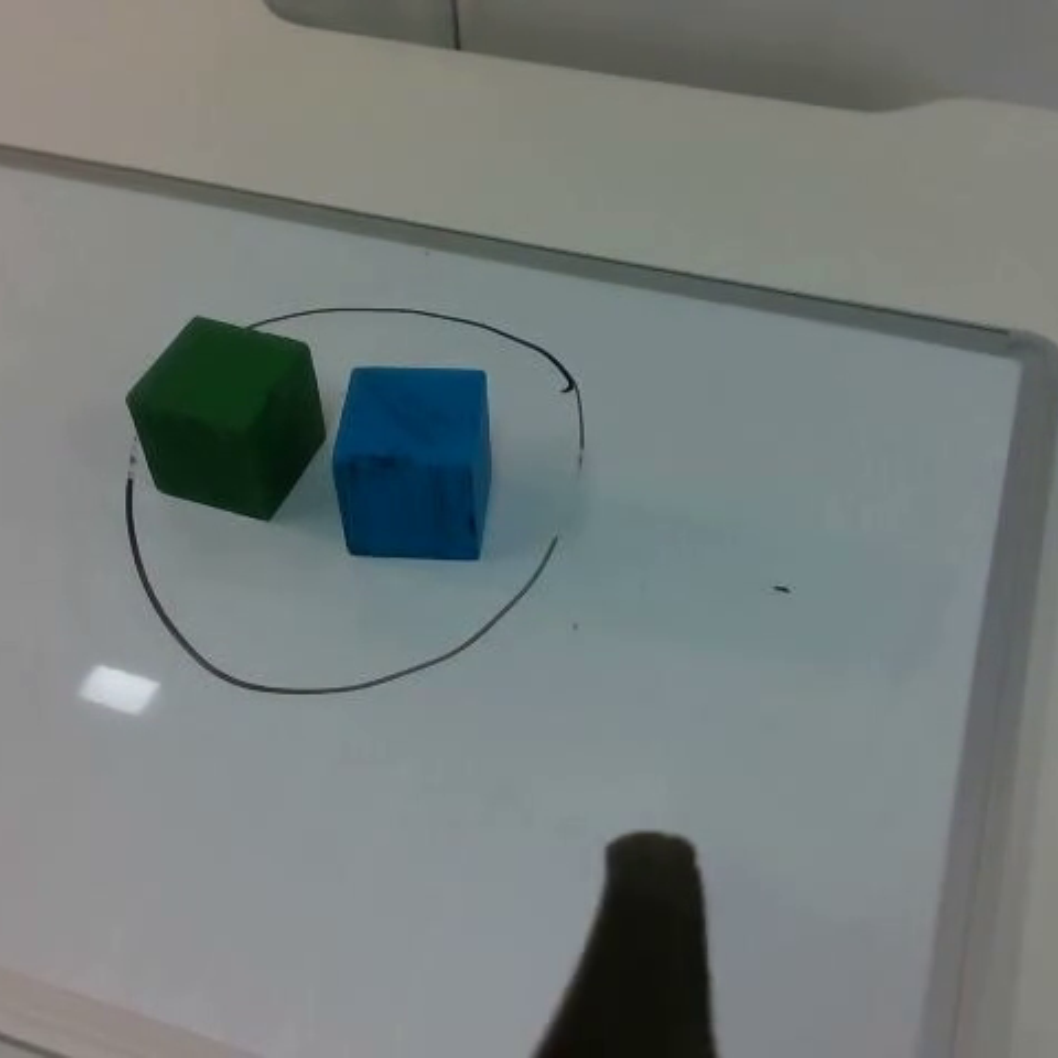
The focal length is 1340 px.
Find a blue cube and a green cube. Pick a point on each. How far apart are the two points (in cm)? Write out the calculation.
Blue cube: at (413, 430), depth ~ 46.1 cm
Green cube: at (228, 417), depth ~ 47.2 cm
Difference across the image ~ 6.6 cm
Depth difference = 47.2 - 46.1 = 1.1 cm
Total distance = sqrt(difference across the image**2 + depth difference**2) = sqrt(6.6**2 + 1.1**2) = 6.7 cm
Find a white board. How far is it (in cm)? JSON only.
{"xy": [115, 854], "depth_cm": 41.6}
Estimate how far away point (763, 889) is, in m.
0.40
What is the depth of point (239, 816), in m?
0.42
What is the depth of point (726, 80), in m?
0.76
